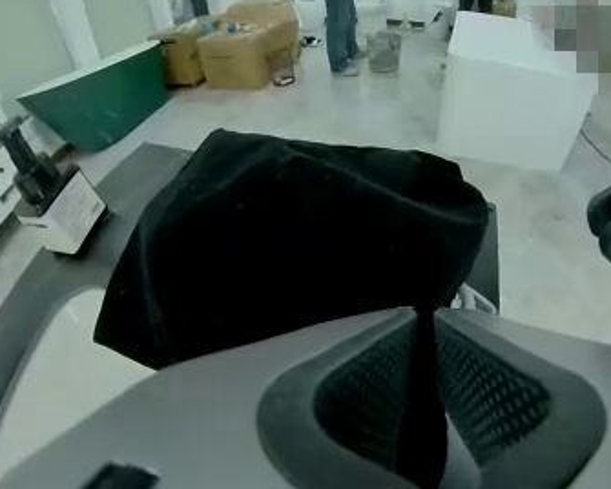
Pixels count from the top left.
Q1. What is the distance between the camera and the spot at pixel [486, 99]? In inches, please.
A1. 39.1

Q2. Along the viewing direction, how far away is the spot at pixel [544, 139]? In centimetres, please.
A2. 96.6

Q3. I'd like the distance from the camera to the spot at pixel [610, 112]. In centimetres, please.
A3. 114.6

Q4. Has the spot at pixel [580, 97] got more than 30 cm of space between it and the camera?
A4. yes

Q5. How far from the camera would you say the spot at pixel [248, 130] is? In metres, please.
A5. 1.833

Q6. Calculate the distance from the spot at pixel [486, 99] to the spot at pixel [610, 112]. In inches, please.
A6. 64.7

